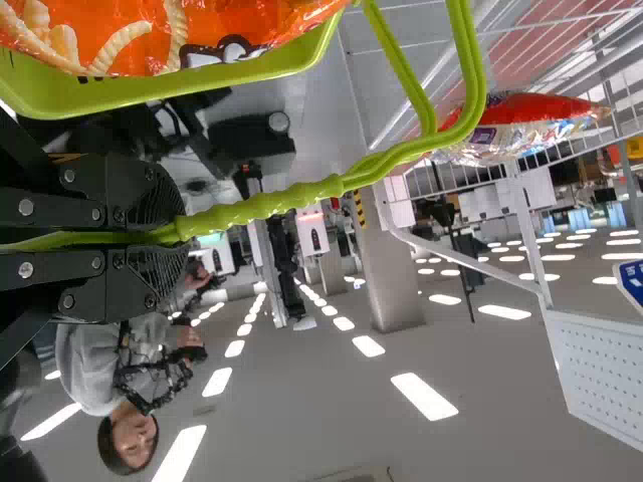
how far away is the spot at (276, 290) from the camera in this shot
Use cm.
276.0 centimeters.
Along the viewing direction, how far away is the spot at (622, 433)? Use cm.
58.8 centimeters.
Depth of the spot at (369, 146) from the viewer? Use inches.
26.6 inches.
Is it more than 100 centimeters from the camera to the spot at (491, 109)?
No.
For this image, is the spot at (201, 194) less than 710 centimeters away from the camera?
Yes.
